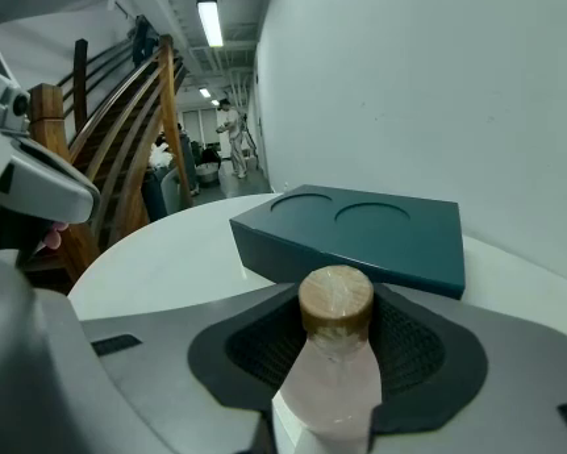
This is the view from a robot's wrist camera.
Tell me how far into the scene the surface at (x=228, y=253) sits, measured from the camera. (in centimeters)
I'd say 32.2 centimeters.
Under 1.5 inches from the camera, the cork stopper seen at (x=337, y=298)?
No
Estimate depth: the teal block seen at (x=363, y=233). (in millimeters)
Approximately 185 millimeters.
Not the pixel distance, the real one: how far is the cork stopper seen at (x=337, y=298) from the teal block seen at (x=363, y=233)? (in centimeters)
11.1 centimeters
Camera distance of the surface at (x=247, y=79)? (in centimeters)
Around 406.3 centimeters.
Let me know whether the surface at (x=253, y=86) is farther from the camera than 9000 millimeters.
No
